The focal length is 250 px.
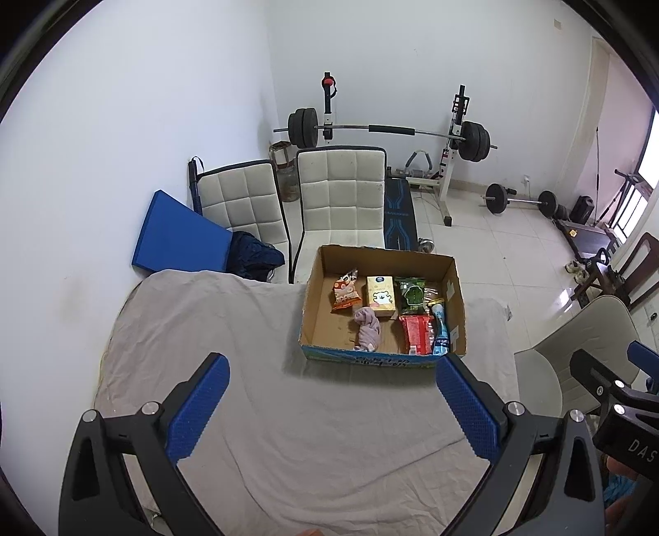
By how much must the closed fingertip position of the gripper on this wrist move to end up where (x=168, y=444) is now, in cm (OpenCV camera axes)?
(-5.3, 1.8, -7.5)

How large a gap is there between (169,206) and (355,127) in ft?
4.464

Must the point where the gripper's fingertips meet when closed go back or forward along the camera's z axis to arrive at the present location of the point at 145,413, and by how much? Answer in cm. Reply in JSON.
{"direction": "back", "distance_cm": 7.0}

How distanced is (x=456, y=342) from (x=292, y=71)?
2075 millimetres

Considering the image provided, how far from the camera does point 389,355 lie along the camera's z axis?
0.434 m

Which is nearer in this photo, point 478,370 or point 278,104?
point 478,370

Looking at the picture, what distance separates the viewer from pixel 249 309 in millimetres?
615

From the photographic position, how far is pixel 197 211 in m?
0.952

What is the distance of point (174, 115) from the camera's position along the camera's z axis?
0.697 m

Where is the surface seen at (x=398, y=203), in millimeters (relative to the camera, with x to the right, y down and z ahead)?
(470, -535, 1700)

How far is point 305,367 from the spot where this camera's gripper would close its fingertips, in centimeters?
42.8

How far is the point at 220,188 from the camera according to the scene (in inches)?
38.02

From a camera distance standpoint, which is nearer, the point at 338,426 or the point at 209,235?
the point at 338,426

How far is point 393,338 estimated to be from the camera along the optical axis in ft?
1.824

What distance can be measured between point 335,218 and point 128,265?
90.9 centimetres

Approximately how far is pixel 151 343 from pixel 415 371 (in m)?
0.675

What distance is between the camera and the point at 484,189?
2066 mm

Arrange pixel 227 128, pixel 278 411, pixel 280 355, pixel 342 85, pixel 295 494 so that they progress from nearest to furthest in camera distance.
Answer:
pixel 295 494, pixel 278 411, pixel 280 355, pixel 227 128, pixel 342 85

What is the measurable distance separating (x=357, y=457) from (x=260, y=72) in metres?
2.090

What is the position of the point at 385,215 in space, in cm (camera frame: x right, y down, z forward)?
(36.2, -43.4, 165.5)

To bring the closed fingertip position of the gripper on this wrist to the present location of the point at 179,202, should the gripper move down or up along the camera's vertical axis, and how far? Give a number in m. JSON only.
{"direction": "up", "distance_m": 0.322}

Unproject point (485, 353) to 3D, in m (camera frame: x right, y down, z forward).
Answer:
(0.370, 0.179, 0.511)

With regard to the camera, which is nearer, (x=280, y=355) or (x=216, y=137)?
(x=280, y=355)

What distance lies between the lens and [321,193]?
1089mm

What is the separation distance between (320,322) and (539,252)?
2119 millimetres

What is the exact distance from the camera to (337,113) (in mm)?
1721

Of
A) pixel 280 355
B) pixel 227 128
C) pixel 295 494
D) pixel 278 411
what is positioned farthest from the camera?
pixel 227 128
